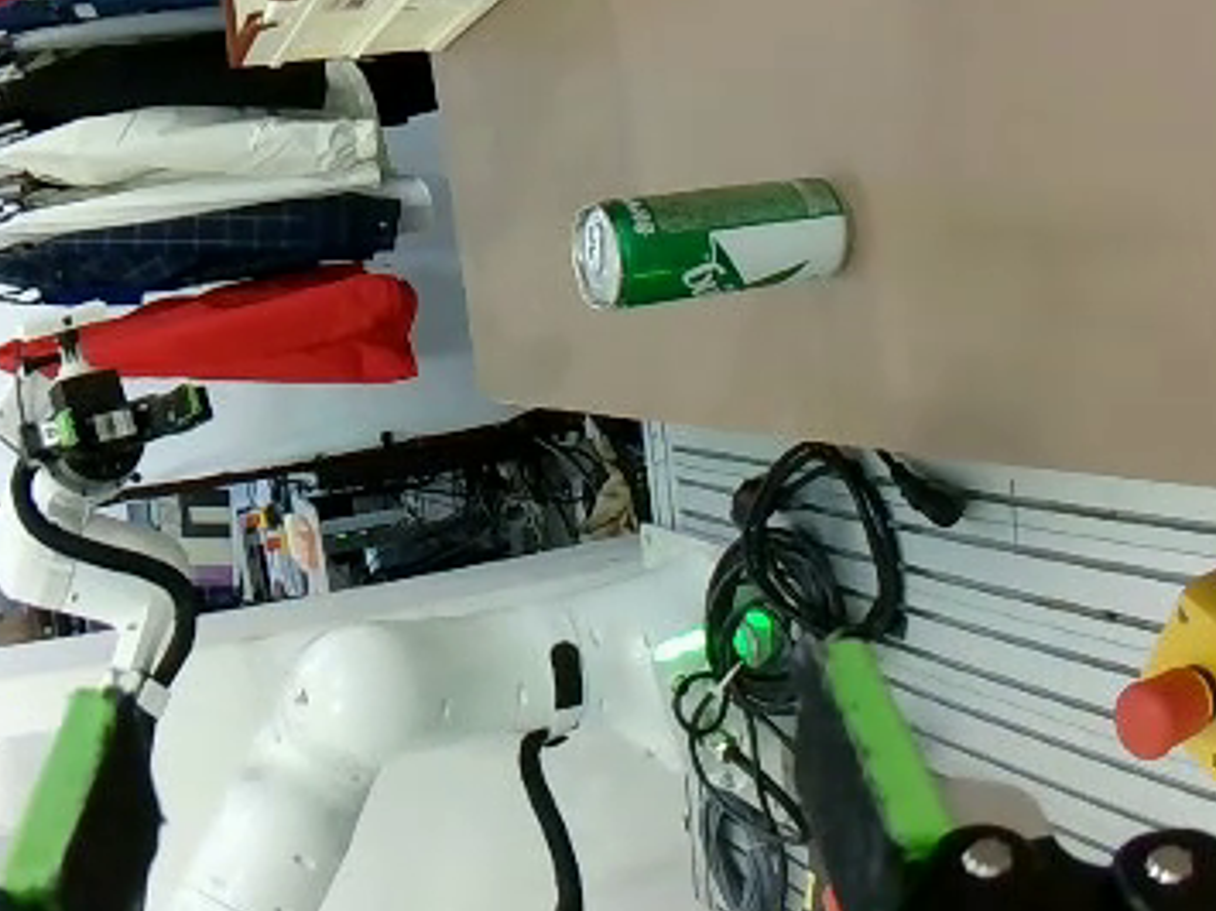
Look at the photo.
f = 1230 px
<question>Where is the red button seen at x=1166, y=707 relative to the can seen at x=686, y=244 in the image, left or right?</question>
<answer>right</answer>
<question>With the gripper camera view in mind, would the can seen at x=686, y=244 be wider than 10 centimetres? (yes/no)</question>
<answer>No.</answer>
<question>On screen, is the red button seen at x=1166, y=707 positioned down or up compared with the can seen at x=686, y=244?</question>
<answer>down</answer>
